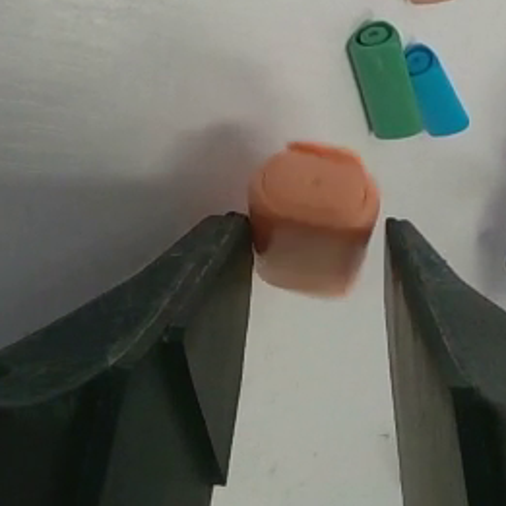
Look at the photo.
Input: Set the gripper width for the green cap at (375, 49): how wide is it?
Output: roughly 0.012 m
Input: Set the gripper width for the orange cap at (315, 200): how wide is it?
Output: roughly 0.024 m
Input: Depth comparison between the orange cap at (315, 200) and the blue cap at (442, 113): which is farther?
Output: the blue cap
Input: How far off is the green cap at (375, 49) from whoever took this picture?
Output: roughly 0.178 m
